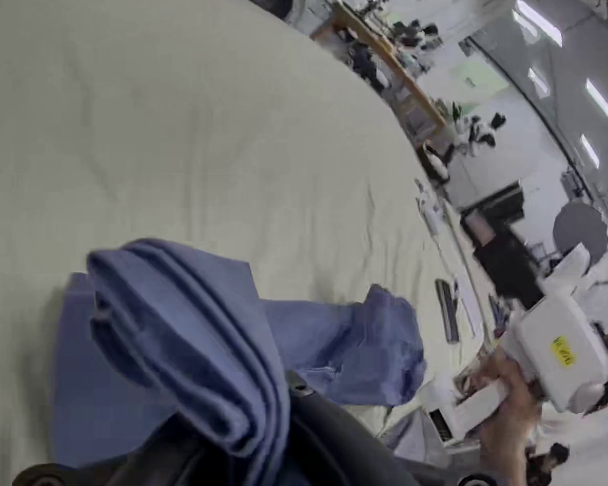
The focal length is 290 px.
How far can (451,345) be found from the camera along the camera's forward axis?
63.0cm

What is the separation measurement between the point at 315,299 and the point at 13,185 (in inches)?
12.87

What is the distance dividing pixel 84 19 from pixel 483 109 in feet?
17.657

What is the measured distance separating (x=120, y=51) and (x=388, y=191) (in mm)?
620

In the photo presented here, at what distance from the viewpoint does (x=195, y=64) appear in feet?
1.178

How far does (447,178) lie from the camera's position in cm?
404.1

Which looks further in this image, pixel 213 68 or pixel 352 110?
pixel 352 110

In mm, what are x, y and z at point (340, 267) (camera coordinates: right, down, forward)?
(53, 35, 415)

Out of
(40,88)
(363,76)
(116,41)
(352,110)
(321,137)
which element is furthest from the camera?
(363,76)

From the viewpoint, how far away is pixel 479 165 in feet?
13.513

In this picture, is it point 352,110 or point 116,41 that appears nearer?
point 116,41

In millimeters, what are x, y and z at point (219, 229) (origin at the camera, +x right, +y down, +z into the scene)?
(-84, -13, 282)

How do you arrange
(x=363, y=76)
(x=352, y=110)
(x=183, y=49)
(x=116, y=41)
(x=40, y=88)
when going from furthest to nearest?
(x=363, y=76) → (x=352, y=110) → (x=183, y=49) → (x=116, y=41) → (x=40, y=88)

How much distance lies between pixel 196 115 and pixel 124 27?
0.623 feet

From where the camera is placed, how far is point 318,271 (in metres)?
0.372

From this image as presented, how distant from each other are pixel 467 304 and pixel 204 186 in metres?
0.871

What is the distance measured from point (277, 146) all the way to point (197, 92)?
141mm

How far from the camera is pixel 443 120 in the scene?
2249 millimetres

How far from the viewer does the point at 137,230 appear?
214 millimetres

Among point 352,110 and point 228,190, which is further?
point 352,110

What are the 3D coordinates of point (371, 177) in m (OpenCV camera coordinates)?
(0.156, -0.147, 0.648)

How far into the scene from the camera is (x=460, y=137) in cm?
375.6

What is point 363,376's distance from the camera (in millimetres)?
301
